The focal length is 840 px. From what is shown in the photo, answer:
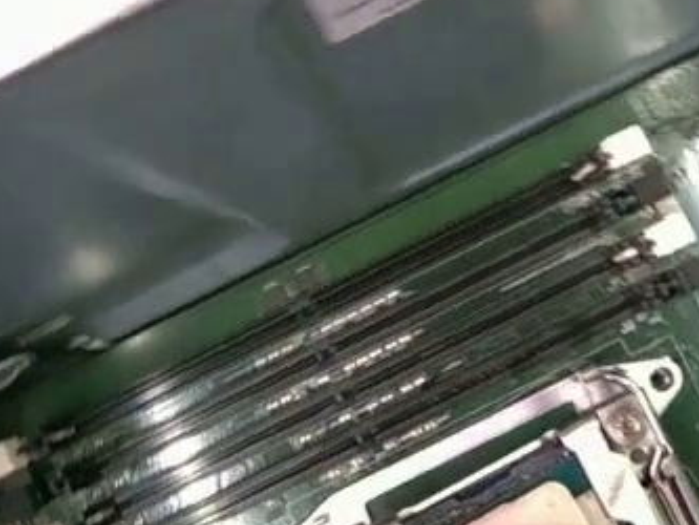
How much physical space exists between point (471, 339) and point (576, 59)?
6.6 cm

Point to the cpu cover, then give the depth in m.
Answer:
(674,517), 0.176 m

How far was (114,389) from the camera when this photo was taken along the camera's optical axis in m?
0.196

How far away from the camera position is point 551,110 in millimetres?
182

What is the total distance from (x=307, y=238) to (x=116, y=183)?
0.274ft

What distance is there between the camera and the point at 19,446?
184mm

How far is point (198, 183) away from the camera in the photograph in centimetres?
12.3

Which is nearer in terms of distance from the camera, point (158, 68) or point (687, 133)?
point (158, 68)

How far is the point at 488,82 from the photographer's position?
0.139 meters

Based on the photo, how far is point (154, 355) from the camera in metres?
0.196

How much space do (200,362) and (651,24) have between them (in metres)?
0.119

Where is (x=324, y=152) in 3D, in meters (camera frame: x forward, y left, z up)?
(0.135, 0.004, 0.017)

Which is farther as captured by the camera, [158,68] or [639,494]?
[639,494]

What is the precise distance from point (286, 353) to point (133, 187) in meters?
0.084

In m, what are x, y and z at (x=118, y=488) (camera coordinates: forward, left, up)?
(0.193, 0.052, -0.051)

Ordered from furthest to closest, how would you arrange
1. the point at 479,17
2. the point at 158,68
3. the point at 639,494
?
the point at 639,494 → the point at 479,17 → the point at 158,68

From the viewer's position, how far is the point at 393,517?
0.582ft

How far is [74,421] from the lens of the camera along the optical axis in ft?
0.640
